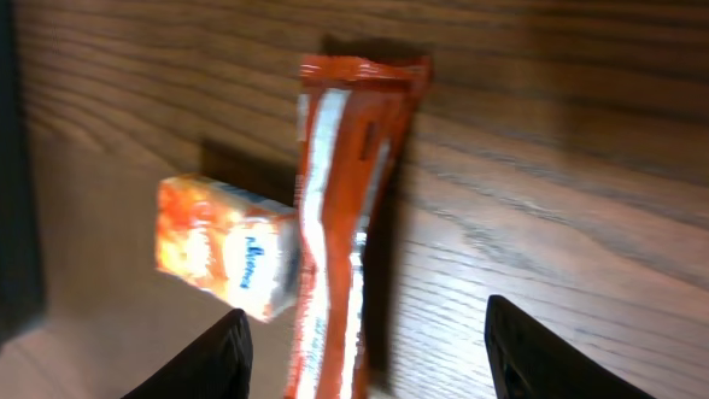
Q1. How deep is the orange packet near (x=358, y=99) relative to the fingertips, in the gripper's pointing direction in m?
A1. Approximately 0.073 m

Q2. Up or down in the image to point at the orange packet near (x=358, y=99)?
A2. Up

